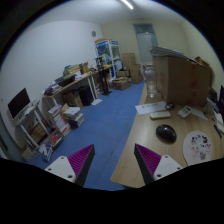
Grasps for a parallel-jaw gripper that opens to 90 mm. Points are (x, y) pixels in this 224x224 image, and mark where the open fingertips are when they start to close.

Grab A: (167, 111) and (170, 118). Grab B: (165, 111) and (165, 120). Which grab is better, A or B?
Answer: B

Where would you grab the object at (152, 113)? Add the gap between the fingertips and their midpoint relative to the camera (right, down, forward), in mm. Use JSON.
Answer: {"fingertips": [[156, 111], [162, 120]], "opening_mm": 82, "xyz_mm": [256, 22, 420]}

